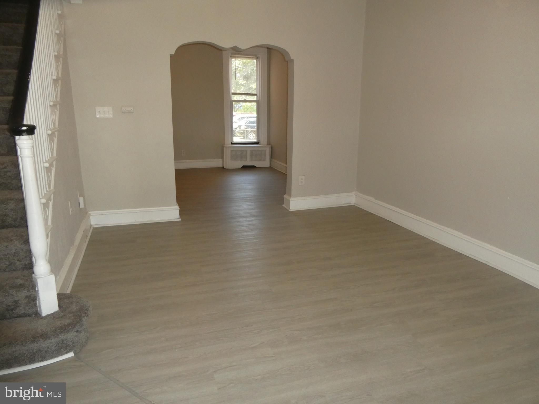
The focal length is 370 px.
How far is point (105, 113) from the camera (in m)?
3.98
